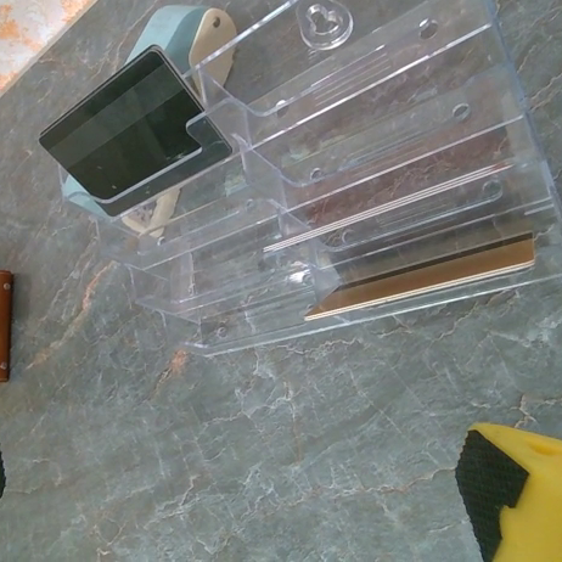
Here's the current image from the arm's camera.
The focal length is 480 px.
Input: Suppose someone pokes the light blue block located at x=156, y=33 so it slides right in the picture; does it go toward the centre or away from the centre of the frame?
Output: Toward the centre
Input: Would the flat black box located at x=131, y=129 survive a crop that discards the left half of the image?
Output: No
